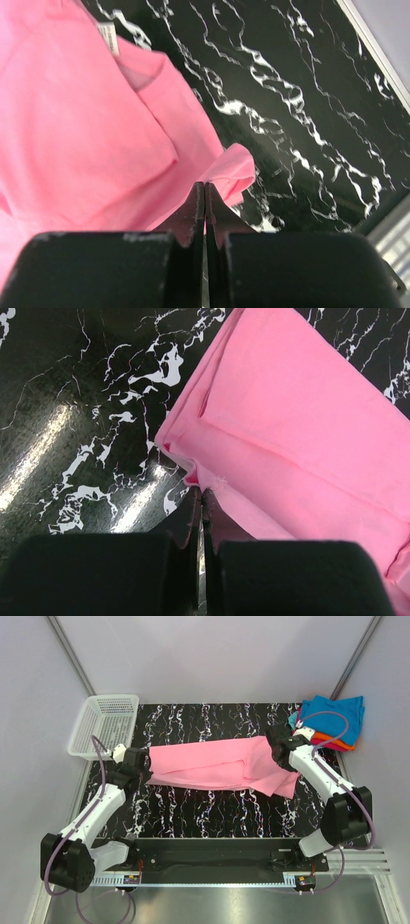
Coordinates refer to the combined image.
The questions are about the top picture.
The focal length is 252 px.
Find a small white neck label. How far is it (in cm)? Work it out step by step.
Position in the image: (109, 37)
Opposite edges: (105, 22), (111, 52)
Apparent size = √((111 - 105)² + (52 - 22)²) = 31 px
Actual size ≈ 3.1 cm
Depth = focal length · actual size / apparent size = 252 · 3.1 / 31 = 25.2 cm
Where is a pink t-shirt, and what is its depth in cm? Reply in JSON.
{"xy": [83, 128], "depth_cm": 24.8}
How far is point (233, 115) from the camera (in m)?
0.28
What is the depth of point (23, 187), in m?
0.24
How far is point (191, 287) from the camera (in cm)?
6.0
